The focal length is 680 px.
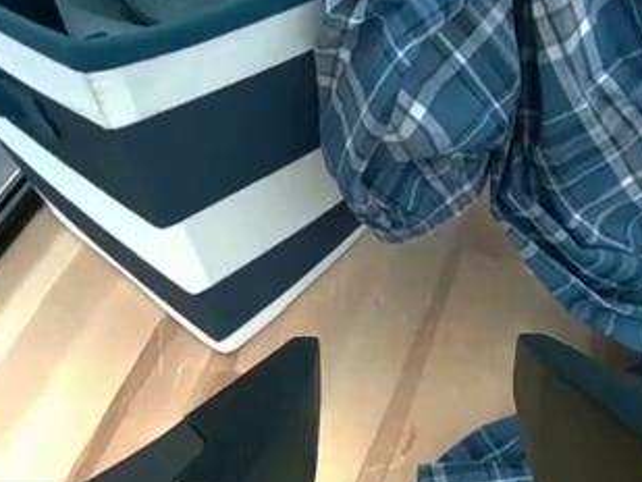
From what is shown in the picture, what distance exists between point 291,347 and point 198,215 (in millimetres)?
230

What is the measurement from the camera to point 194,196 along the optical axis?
1.020 ft

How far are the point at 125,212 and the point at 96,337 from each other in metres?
0.173

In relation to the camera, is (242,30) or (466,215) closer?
(242,30)

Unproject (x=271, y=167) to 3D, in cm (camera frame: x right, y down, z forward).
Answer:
(-2.5, -3.7, 33.8)

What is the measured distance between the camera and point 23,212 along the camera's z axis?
1.783 feet

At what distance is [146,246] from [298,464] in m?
0.288

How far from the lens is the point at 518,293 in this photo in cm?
47.3

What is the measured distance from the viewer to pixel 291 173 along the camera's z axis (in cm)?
35.6

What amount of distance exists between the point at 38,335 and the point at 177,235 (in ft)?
0.689

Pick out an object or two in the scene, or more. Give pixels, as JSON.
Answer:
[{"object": "shirt", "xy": [607, 150]}]

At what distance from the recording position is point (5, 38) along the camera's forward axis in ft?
0.805

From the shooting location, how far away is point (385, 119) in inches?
10.58

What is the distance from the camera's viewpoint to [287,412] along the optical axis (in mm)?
80

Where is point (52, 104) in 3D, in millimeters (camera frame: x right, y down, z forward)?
(-107, -54, 274)

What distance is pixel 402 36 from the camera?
0.255 meters

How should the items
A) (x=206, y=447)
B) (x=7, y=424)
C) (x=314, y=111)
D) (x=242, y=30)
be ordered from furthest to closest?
(x=7, y=424) > (x=314, y=111) > (x=242, y=30) > (x=206, y=447)

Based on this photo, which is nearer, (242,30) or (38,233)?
(242,30)
